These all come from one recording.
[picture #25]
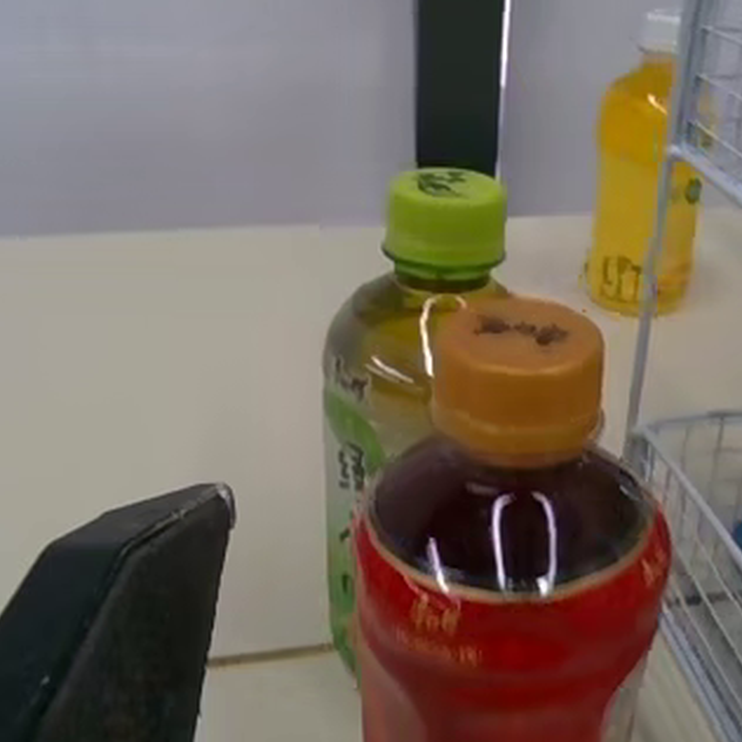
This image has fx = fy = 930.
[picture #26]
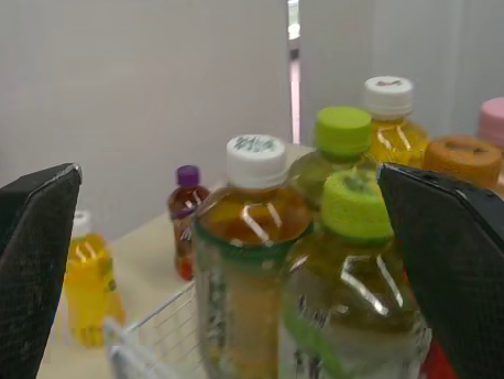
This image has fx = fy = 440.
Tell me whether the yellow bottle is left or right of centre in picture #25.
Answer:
right
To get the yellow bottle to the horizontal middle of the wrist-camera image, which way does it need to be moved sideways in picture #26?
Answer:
right
